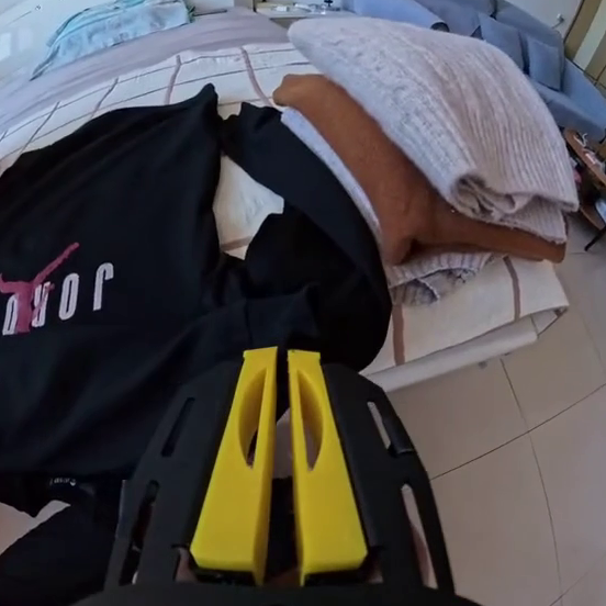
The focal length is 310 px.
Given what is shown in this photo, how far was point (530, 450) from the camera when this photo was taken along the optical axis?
831 millimetres

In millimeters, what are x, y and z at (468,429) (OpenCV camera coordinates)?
(540, 372, 845)

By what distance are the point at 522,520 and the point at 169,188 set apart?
1.309 metres

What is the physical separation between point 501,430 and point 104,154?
1.271m

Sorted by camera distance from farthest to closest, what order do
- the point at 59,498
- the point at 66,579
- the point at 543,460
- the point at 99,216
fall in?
the point at 543,460 → the point at 99,216 → the point at 59,498 → the point at 66,579

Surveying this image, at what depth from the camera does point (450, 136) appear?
0.646 feet

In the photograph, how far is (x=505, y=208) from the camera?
25.8 centimetres

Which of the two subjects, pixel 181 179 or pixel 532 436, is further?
pixel 532 436

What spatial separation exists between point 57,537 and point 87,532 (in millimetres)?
55

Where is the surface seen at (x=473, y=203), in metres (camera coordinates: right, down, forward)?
(0.146, -0.094, 0.248)

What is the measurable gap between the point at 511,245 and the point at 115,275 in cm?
43.8

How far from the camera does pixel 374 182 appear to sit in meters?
0.276

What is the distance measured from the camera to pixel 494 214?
265 mm

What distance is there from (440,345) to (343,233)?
0.581 ft

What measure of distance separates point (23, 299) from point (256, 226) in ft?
1.028

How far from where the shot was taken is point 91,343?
0.270 meters

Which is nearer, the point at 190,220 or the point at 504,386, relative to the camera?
the point at 190,220

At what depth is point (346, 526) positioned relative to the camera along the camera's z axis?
0.054 meters

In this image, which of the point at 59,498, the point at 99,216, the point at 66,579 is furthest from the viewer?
the point at 99,216

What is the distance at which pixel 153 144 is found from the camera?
0.444 m

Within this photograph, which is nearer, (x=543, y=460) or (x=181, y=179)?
(x=181, y=179)

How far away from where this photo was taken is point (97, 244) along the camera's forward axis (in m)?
0.346

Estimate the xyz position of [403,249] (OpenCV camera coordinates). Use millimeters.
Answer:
(87, -49, 266)
